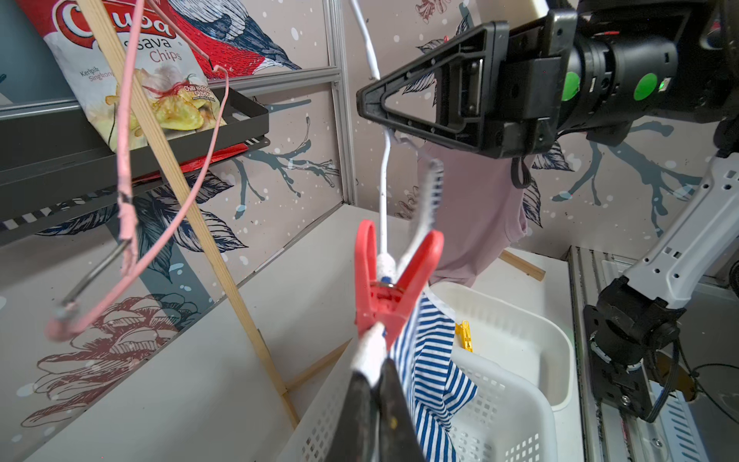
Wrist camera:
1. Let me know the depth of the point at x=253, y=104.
roughly 49.7cm
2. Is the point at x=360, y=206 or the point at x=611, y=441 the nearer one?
the point at x=611, y=441
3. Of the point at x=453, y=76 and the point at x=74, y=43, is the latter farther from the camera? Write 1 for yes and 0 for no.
1
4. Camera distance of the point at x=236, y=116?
roughly 54.3cm
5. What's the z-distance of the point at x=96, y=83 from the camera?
roughly 34.4cm
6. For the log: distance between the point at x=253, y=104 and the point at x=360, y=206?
roughly 59.9cm
